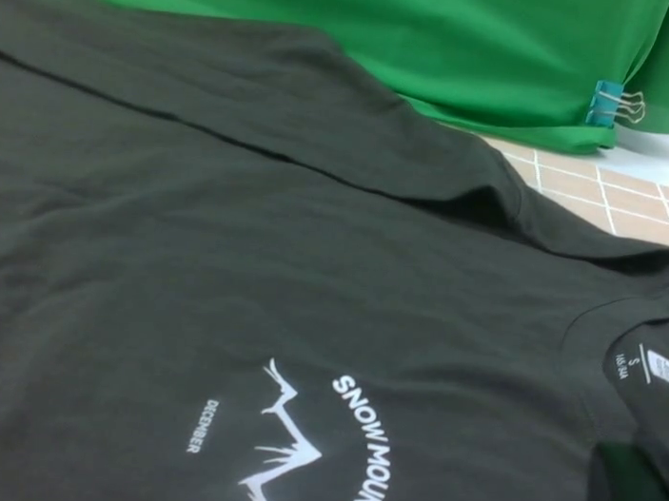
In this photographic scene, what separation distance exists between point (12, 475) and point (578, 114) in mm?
483

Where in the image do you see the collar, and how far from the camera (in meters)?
(663, 370), 0.419 meters

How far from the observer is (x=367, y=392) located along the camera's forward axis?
0.361 metres

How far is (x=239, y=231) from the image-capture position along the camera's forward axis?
445 millimetres

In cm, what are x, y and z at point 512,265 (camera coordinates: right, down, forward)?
(10.0, 0.9, 48.1)

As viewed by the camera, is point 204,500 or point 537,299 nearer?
point 204,500

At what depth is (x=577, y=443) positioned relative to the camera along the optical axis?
363 mm

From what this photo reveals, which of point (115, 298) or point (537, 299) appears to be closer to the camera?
point (115, 298)

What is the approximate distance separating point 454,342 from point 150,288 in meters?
0.141

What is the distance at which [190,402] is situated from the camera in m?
0.334

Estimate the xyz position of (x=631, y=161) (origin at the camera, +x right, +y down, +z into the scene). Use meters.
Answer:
(0.232, -0.070, 0.663)

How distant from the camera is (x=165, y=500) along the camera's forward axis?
29.3cm

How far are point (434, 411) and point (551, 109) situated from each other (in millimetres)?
347

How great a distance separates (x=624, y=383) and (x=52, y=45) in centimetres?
41.4

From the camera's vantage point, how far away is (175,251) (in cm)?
41.6

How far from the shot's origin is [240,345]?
36.9 centimetres

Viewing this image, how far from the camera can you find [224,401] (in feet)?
1.111

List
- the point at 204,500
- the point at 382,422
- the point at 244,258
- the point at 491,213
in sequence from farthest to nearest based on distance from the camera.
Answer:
the point at 491,213 > the point at 244,258 > the point at 382,422 > the point at 204,500
